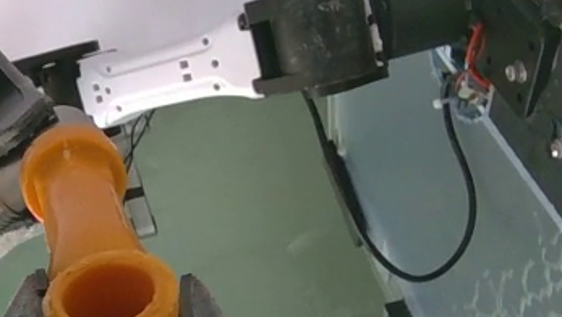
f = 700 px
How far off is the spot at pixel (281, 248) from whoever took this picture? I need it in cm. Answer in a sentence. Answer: The distance between the lens and the spot at pixel (281, 248) is 141.8 cm.
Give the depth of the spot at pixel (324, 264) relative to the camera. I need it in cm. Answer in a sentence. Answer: From where the picture was taken, the spot at pixel (324, 264) is about 149.5 cm away.
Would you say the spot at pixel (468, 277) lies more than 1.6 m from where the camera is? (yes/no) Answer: No.
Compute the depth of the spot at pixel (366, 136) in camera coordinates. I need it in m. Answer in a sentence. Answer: The z-distance from the camera to the spot at pixel (366, 136) is 0.883 m.
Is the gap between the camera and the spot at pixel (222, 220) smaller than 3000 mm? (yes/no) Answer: Yes.
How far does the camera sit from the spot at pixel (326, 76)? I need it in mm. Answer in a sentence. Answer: The spot at pixel (326, 76) appears at a camera distance of 479 mm.
